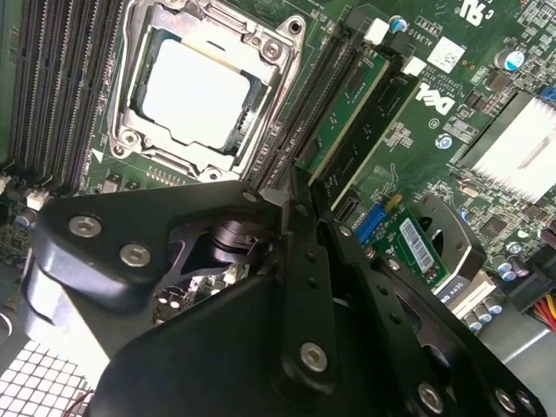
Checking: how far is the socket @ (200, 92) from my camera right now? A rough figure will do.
The camera is 6 inches from the socket @ (200, 92).
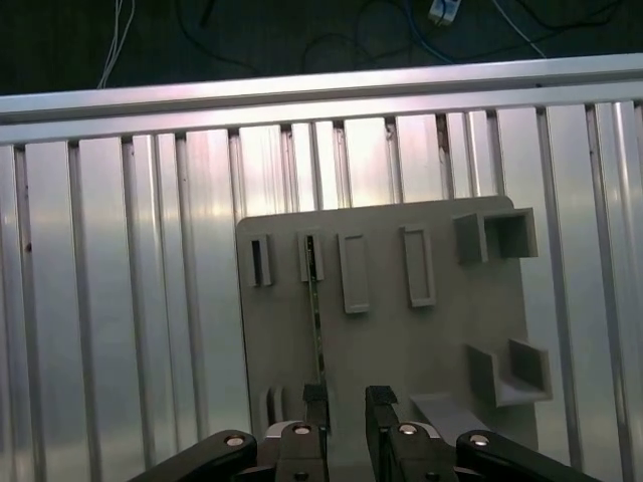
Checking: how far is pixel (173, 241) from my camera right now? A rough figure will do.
The camera is 12 inches from pixel (173, 241).
